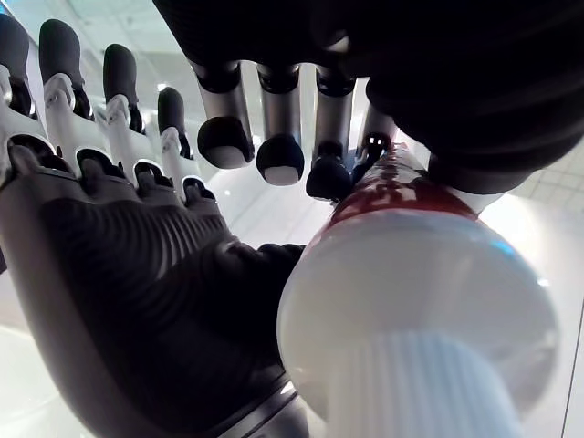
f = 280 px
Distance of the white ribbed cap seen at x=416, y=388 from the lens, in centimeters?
~3.9 cm.
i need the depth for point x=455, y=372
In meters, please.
~0.041 m.
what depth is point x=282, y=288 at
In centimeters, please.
~12.7 cm.
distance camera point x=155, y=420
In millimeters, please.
~80 mm.
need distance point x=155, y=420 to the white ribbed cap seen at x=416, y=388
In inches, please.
~3.1 in.
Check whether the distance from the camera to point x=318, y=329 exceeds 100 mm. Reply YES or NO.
NO.
